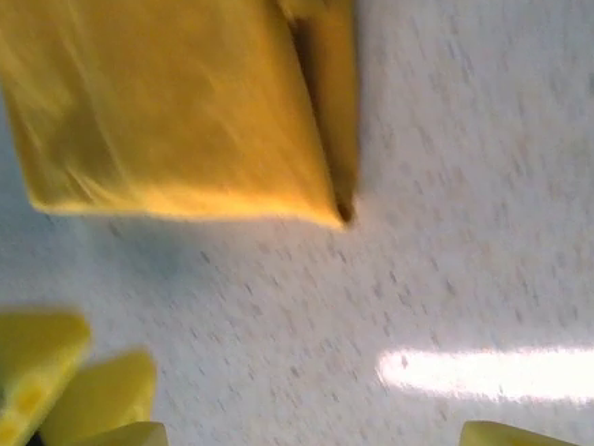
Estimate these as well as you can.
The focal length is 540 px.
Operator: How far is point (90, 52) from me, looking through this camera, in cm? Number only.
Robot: 23.7
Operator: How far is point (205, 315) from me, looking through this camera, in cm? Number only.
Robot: 28.9
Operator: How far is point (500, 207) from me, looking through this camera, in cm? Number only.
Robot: 18.7
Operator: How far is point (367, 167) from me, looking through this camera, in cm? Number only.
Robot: 21.1
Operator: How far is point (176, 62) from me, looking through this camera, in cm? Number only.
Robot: 20.5
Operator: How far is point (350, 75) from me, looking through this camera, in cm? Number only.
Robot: 19.2
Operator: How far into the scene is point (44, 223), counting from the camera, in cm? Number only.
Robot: 35.2
